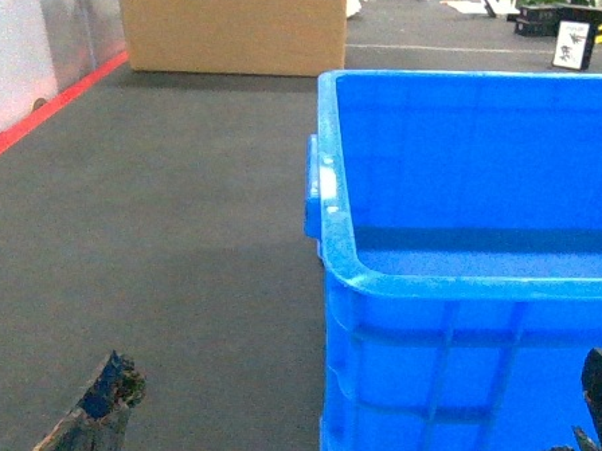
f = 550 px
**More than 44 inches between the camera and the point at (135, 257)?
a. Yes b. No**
b

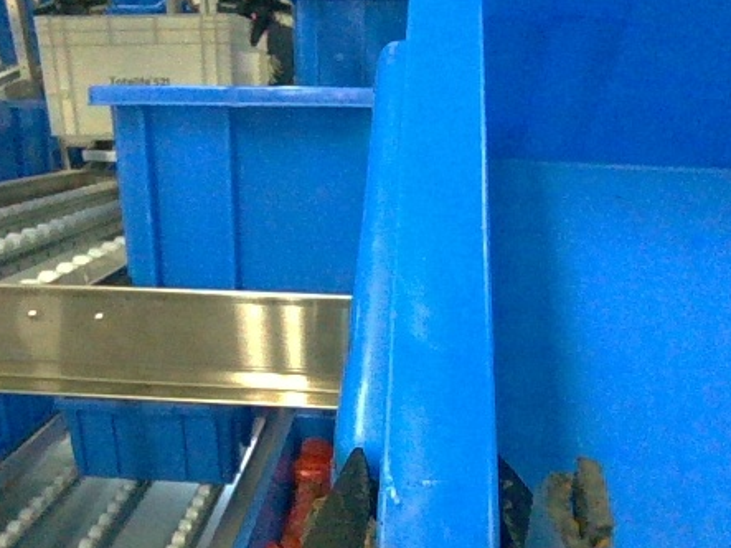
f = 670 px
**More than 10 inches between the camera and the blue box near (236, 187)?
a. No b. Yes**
b

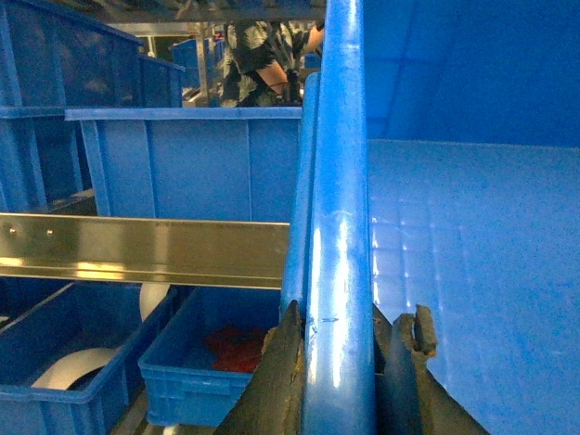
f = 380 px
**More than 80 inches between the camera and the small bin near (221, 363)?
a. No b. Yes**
a

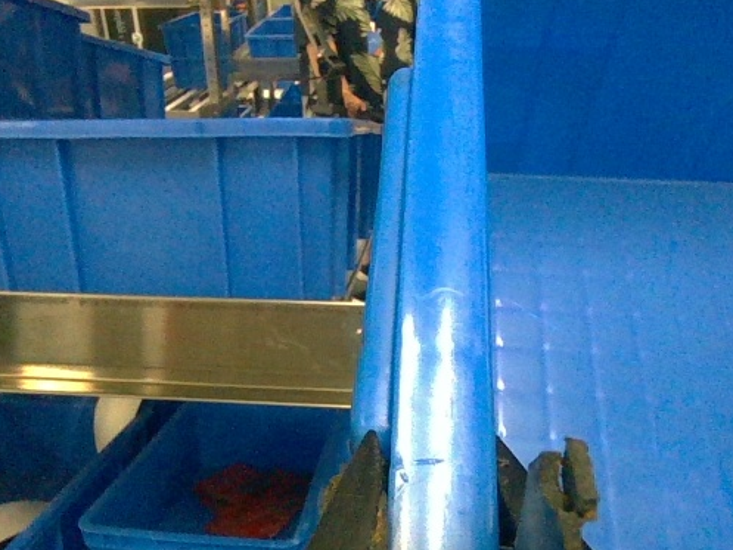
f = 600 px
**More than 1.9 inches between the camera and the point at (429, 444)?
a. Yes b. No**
a

